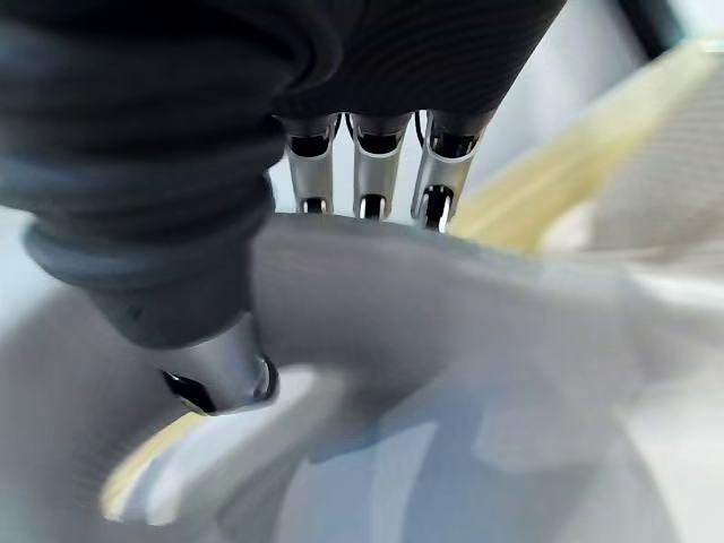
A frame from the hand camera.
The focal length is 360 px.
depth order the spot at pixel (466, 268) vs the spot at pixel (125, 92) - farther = the spot at pixel (466, 268)
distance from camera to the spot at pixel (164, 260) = 61 mm
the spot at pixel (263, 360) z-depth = 107 mm
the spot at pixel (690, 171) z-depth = 152 mm
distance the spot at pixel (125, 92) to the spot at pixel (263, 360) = 78 mm
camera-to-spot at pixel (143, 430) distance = 115 mm
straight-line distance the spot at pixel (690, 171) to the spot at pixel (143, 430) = 237 mm
